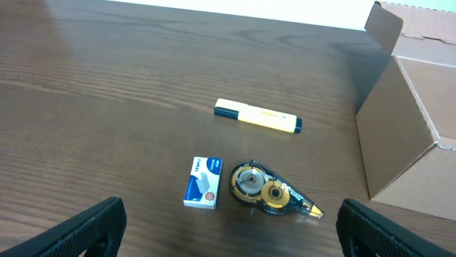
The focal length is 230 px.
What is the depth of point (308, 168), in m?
0.267
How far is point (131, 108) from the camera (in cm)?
31.6
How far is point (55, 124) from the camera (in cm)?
28.8
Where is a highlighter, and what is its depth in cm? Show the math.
Position in the image: (233, 110)
Opposite edges: (215, 105), (301, 126)
Apparent span = sqrt((301 - 215)^2 + (126 - 105)^2) = 89 px
True span ≈ 11.7 cm
Depth = focal length * true span / apparent span = 230 * 11.7 / 89 = 30.2 cm
